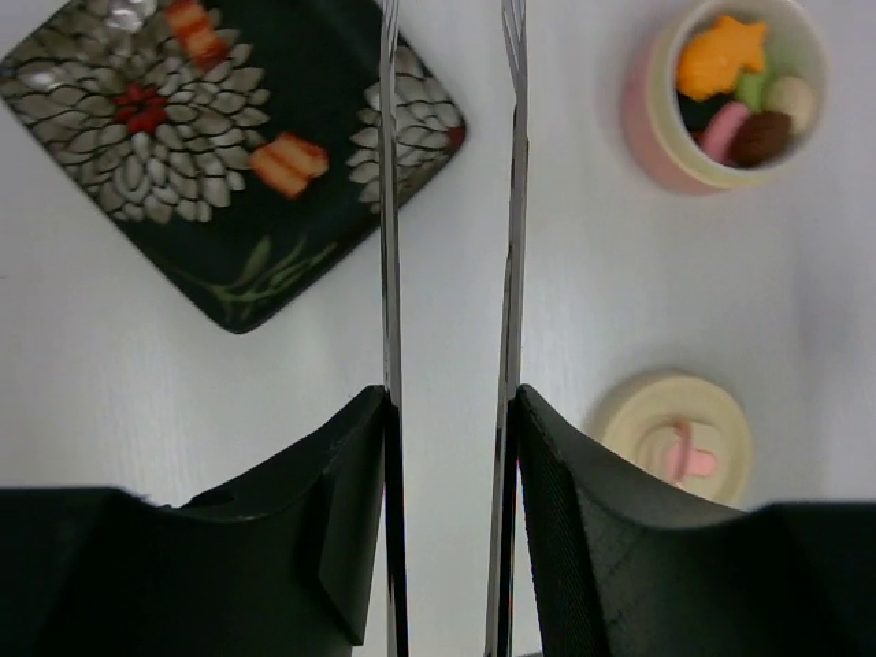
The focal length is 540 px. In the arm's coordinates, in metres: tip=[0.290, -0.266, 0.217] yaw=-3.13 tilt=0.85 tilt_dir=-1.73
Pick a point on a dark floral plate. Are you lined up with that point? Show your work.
Dark floral plate: at (214, 122)
Going straight down, the gripper lands at: (395, 349)
Gap right in the image ~ -0.106 m
Gap up in the image ~ 0.136 m
Image right, in the arm's axes = (cos(yaw), sin(yaw)) = (cos(-3.13), sin(-3.13)) = (-1.000, -0.012)
Image up, in the arm's axes = (-sin(yaw), cos(yaw)) = (0.012, -1.000)
Move = gap right * image right + gap up * image up = -0.106 * (-1.000, -0.012) + 0.136 * (0.012, -1.000) = (0.108, -0.135) m
Goal = tip + move = (0.290, -0.266) + (0.108, -0.135) = (0.398, -0.401) m
Length of the move = sqrt(0.108**2 + (-0.135)**2) = 0.173 m
Lined up (within 0.02 m)? 0.173 >= 0.02, so no
